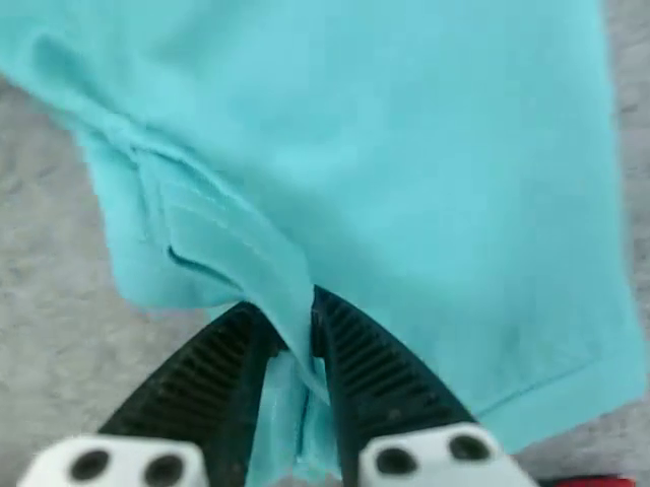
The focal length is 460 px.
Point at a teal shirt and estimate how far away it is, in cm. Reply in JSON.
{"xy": [406, 152], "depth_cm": 13.5}
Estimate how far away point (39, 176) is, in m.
0.15
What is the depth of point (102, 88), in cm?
13.0
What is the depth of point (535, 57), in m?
0.12
